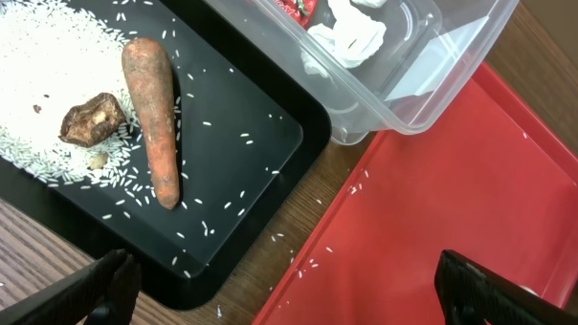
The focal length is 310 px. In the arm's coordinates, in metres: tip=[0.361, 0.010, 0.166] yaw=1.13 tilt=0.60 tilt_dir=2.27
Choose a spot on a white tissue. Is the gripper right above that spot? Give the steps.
White tissue: pixel (351, 41)
Where the gripper would land: (228, 212)
Error right in the image ≈ 0.102 m
Error up in the image ≈ 0.152 m
Image right, in the arm's axes = (cos(yaw), sin(yaw)) = (cos(1.13), sin(1.13)) = (0.427, 0.904)
Image up, in the arm's axes = (-sin(yaw), cos(yaw)) = (-0.904, 0.427)
Move = error right * image right + error up * image up = 0.102 * (0.427, 0.904) + 0.152 * (-0.904, 0.427) = (-0.094, 0.157) m
New position = tip + move = (0.361, 0.010) + (-0.094, 0.157) = (0.267, 0.167) m
Length of the move = sqrt((-0.094)^2 + 0.157^2) = 0.183 m
Lined up (within 0.02 m)? 0.183 >= 0.02, so no
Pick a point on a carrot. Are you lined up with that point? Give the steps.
Carrot: pixel (145, 63)
Where the gripper would land: (228, 212)
Error right in the image ≈ -0.065 m
Error up in the image ≈ 0.109 m
Image right, in the arm's axes = (cos(yaw), sin(yaw)) = (cos(1.13), sin(1.13)) = (0.427, 0.904)
Image up, in the arm's axes = (-sin(yaw), cos(yaw)) = (-0.904, 0.427)
Move = error right * image right + error up * image up = -0.065 * (0.427, 0.904) + 0.109 * (-0.904, 0.427) = (-0.126, -0.012) m
New position = tip + move = (0.361, 0.010) + (-0.126, -0.012) = (0.235, -0.002) m
Length of the move = sqrt((-0.126)^2 + (-0.012)^2) = 0.127 m
Lined up (within 0.02 m)? 0.127 >= 0.02, so no
